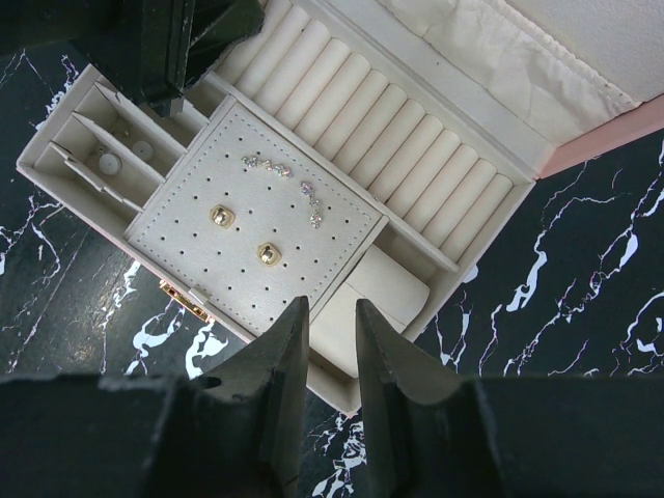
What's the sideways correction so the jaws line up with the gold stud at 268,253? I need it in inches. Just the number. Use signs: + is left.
1.4

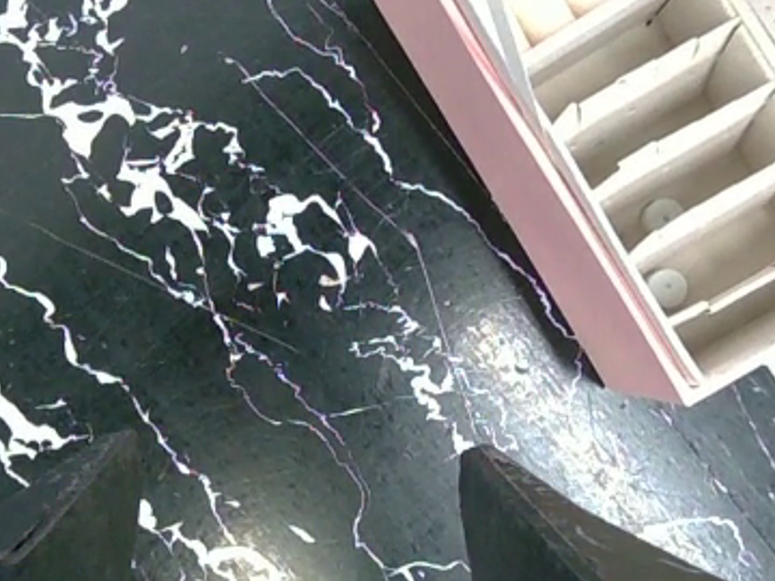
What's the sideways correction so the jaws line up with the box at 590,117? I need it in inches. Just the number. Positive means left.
-3.1

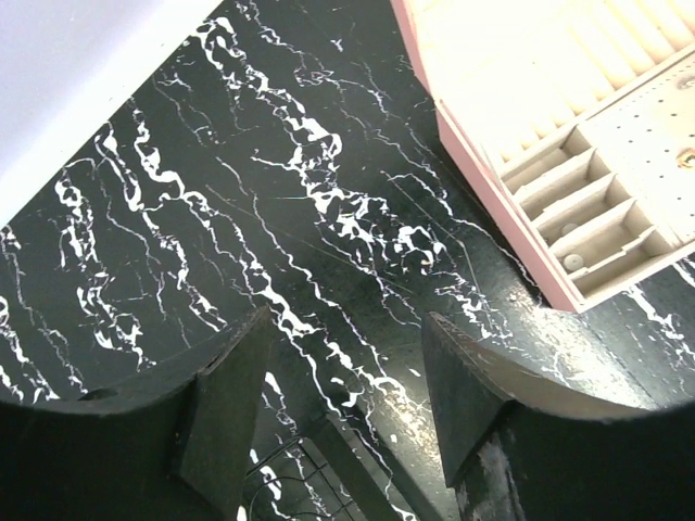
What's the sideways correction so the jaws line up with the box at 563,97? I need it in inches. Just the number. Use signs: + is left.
-5.7

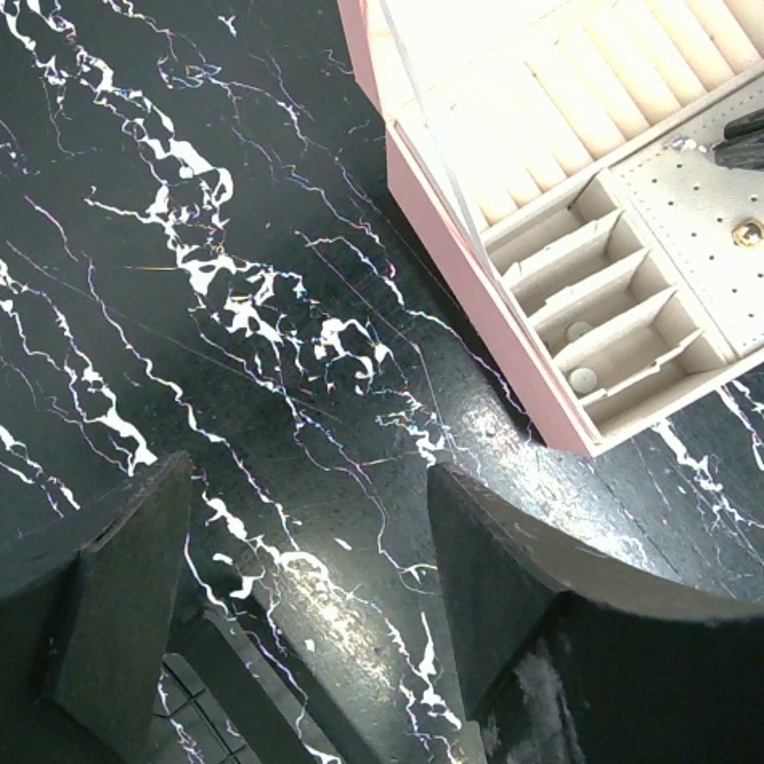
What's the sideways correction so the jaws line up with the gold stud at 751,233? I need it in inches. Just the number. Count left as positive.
-7.1

